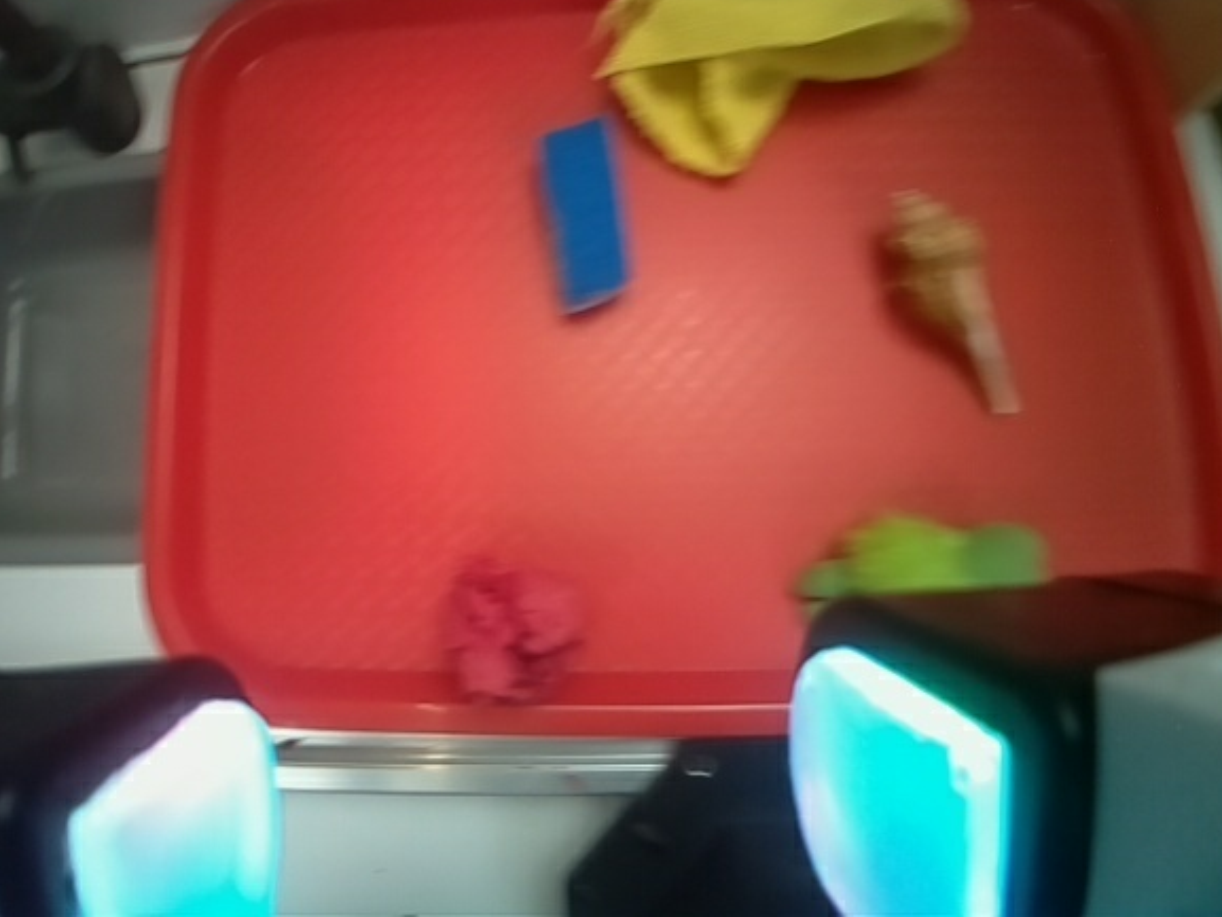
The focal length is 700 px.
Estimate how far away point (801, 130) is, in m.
0.266
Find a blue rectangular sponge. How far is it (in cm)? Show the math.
Pixel: (581, 195)
Edge pixels: (571, 127), (599, 303)
Apparent size = sqrt((599 - 571)^2 + (303 - 127)^2) = 178 px
Real size ≈ 6.7 cm
Distance from the camera = focal length * real size / apparent size = 700 * 6.7 / 178 = 26.3 cm
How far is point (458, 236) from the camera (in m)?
0.270
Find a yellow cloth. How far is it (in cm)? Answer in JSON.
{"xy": [723, 37], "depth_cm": 24.1}
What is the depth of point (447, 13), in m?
0.280
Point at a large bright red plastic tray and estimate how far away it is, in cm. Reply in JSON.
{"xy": [384, 407], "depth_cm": 26.3}
